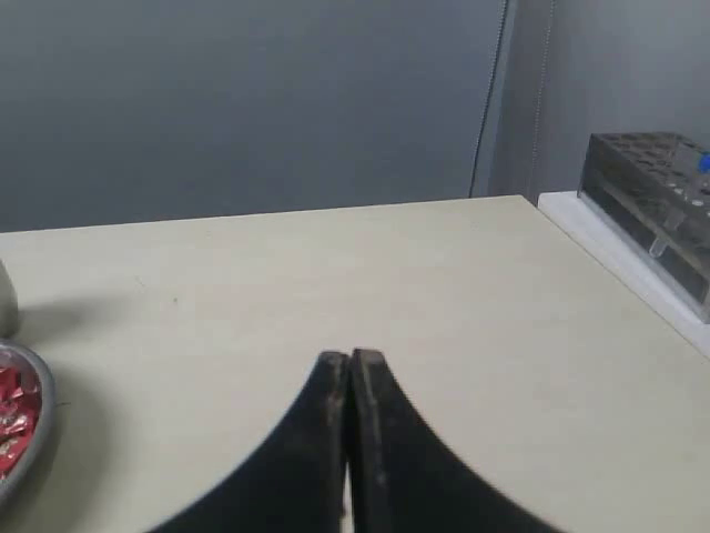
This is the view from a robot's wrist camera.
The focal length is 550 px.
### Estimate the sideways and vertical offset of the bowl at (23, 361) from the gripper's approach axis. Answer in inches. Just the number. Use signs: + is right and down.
-9.4, 5.9

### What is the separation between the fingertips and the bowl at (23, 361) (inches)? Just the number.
14.9

